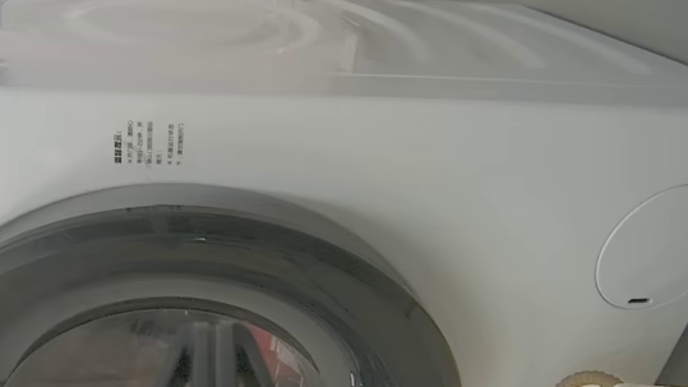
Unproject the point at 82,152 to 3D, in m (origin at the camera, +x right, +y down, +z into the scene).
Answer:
(-0.162, -0.027, 0.368)

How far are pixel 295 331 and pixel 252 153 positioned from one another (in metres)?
0.133

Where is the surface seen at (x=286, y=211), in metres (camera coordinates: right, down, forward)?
(-0.037, 0.012, 0.399)

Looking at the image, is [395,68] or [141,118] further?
[395,68]

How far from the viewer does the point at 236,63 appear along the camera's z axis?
42.8cm

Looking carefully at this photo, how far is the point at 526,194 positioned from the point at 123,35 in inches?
12.38

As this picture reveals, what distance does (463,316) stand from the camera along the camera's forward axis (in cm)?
50.7

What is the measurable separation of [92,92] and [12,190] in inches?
3.37

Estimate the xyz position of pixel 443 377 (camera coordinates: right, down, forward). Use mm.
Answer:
(69, 132, 462)

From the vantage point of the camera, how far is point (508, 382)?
55.4cm

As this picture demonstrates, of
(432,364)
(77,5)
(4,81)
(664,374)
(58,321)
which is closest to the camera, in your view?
(4,81)

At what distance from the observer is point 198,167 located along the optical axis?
39.2 centimetres

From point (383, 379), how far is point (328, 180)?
0.157 m

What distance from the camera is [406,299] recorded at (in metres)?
0.422

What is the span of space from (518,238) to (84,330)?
33.4cm

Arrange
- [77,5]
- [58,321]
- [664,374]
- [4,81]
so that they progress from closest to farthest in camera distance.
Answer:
[4,81]
[58,321]
[77,5]
[664,374]

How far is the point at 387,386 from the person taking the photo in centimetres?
47.2

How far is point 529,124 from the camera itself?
43.9 centimetres

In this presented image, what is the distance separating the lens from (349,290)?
408 mm

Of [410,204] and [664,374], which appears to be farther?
[664,374]

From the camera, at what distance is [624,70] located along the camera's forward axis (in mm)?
513

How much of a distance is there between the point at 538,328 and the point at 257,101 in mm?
300

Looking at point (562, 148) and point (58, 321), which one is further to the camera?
point (562, 148)
